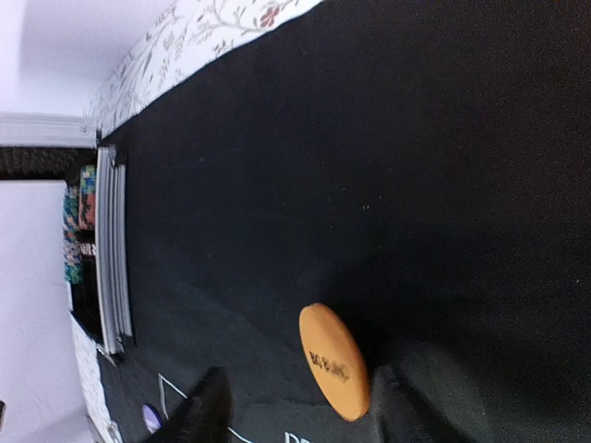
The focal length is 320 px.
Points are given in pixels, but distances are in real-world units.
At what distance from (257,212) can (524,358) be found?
0.438ft

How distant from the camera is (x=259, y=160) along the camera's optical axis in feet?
0.518

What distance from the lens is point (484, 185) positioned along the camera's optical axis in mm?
90

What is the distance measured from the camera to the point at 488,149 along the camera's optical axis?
0.292 ft

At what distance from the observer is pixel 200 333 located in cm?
19.3

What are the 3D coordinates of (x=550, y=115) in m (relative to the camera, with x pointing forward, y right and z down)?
(0.074, 0.081, -0.033)

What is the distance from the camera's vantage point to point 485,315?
8.8 centimetres

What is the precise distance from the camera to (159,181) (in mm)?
234

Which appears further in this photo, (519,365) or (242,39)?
(242,39)

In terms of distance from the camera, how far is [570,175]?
71 mm

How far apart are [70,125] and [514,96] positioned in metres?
0.334

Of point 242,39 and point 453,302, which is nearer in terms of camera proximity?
point 453,302

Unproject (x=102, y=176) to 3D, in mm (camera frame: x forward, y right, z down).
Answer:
(265, -189, -42)

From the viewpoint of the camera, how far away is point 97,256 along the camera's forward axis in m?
0.259

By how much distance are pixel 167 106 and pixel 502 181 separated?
241mm

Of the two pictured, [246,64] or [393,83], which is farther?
[246,64]

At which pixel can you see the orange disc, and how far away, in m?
(334, 362), 0.107 m

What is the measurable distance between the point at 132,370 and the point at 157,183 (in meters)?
0.218
